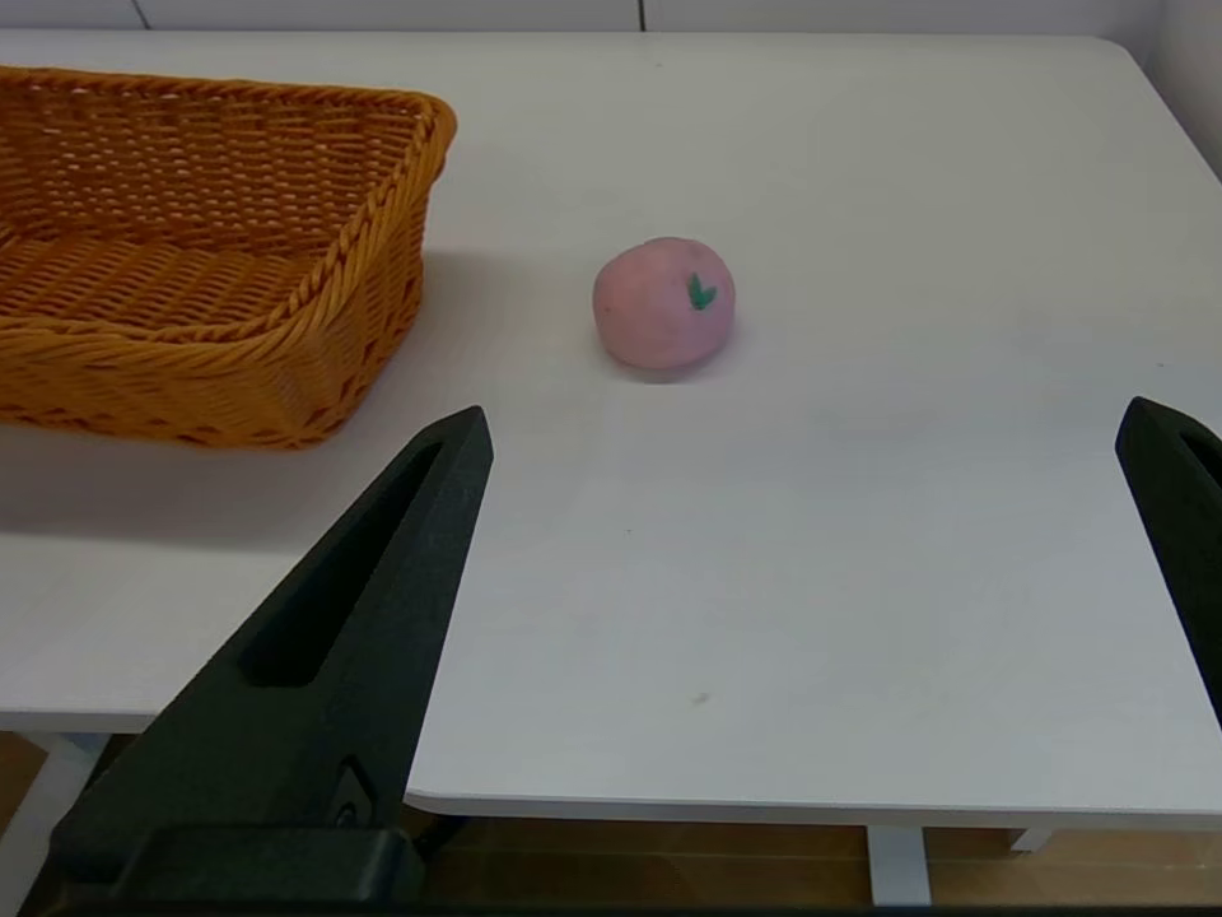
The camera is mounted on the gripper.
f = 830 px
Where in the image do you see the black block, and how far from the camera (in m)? I can't find the black block in this picture.
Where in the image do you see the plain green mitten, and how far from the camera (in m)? I don't see any plain green mitten in this image.
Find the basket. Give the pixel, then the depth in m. (167,256), 0.41 m
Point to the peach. (663,303)
